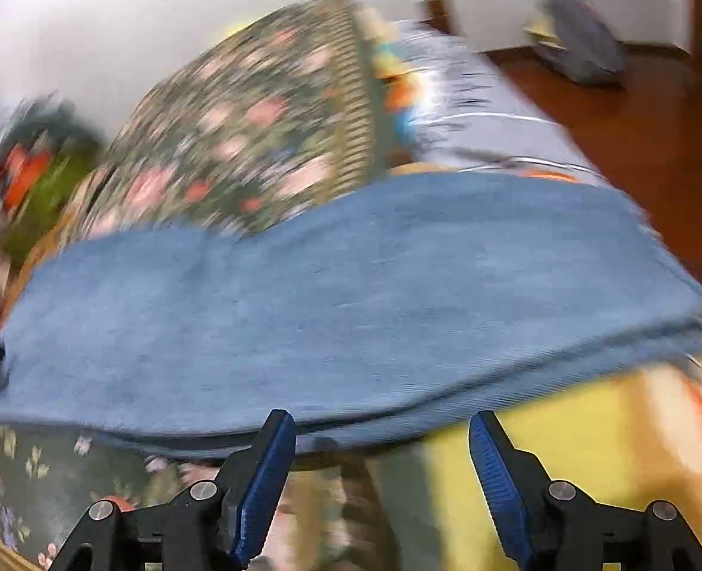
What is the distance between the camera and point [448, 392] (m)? Maybe 0.135 meters.
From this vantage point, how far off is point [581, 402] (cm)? About 11.6 centimeters.
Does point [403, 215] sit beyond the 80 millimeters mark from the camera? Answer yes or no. Yes.
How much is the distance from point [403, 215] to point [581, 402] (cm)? About 13.3 centimeters apart.
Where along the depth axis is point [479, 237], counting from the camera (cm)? 18.0 centimeters or so.
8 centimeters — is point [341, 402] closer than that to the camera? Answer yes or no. No.
